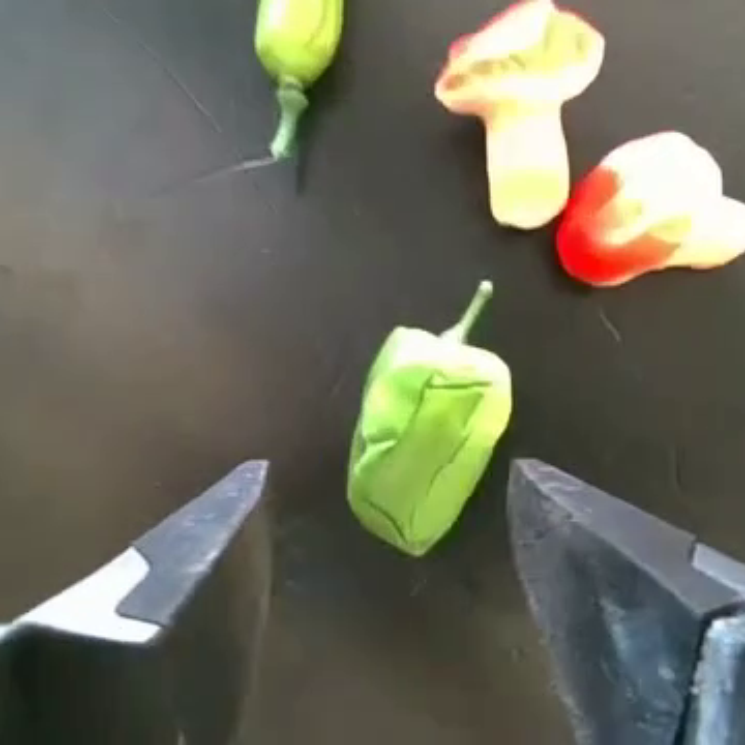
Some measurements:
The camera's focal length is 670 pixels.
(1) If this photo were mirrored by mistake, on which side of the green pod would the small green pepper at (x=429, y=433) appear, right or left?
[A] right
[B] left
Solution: B
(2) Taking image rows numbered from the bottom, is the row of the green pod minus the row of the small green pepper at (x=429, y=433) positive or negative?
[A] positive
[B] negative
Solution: A
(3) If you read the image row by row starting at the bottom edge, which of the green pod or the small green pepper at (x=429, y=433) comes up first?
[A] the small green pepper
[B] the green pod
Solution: A
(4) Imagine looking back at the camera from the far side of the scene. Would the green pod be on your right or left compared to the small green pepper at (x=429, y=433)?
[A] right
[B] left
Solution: A
